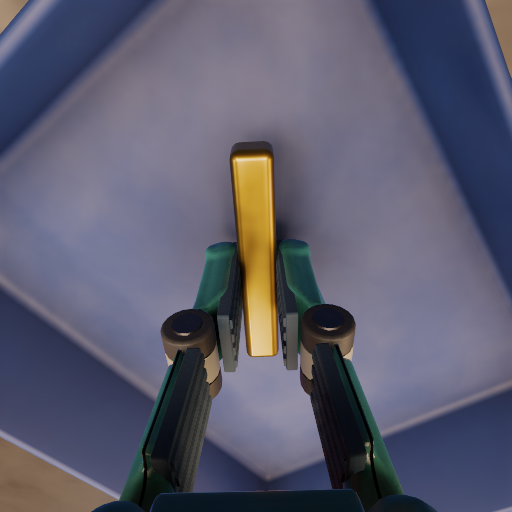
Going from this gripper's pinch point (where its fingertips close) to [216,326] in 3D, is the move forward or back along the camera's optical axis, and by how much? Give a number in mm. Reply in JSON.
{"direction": "back", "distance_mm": 21}

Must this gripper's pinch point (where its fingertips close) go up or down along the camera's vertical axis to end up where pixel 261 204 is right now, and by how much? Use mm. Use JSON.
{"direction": "up", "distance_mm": 29}

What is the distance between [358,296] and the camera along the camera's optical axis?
17.7 cm

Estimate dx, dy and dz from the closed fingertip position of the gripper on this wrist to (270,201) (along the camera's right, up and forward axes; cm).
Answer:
(0.4, 3.0, -1.7)

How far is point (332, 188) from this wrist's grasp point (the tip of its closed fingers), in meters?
0.051

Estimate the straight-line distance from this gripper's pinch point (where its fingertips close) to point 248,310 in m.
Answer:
0.012

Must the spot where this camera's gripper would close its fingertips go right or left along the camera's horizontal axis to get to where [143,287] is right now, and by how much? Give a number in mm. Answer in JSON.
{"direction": "left", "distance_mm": 55}

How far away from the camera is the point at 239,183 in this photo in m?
0.115

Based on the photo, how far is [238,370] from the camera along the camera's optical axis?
20.5 centimetres

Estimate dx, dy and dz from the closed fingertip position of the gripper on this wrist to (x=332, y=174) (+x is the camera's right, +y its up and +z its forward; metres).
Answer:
(0.029, 0.044, 0.009)

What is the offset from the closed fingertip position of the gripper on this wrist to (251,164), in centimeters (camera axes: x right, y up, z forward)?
(-0.2, 4.0, -2.4)

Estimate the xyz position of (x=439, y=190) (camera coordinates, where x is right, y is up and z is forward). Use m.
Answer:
(0.074, 0.027, 0.148)

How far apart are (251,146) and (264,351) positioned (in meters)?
0.085

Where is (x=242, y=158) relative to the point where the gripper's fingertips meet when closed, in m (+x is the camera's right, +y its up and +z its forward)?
(-0.005, 0.042, -0.025)

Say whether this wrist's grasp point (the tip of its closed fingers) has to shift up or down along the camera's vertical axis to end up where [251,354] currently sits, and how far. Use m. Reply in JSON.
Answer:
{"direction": "down", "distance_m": 0.030}

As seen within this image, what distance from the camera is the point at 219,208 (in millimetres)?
153

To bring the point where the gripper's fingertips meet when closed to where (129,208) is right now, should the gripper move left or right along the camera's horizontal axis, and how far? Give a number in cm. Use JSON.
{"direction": "left", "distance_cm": 5.4}

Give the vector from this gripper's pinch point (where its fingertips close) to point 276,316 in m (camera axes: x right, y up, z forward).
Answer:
(0.007, -0.012, 0.010)
